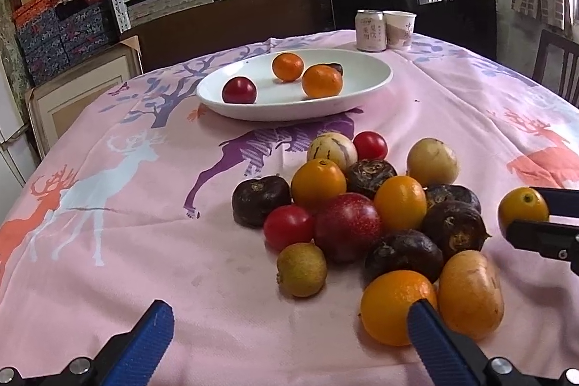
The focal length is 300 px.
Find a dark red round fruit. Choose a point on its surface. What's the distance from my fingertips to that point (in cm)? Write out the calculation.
Where the fingertips would meet: pixel (289, 300), depth: about 13.1 cm
Dark red round fruit: pixel (349, 227), depth: about 15.7 cm
Forward = object depth - fingertip depth = 15.7 - 13.1 = 2.6 cm
Right of the fingertips: about 3.2 cm
Down from the fingertips: about -3.2 cm
Straight-line distance = sqrt(forward^2 + right^2 + down^2) = sqrt(2.6^2 + 3.2^2 + (-3.2)^2) = 5.2 cm
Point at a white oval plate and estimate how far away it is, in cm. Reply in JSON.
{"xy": [295, 103], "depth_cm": 26.8}
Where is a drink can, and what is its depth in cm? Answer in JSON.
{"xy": [371, 29], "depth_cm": 50.1}
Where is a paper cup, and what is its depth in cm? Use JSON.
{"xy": [398, 22], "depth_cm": 48.9}
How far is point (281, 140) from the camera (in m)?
0.290
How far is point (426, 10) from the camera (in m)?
1.049
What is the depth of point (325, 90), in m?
0.310
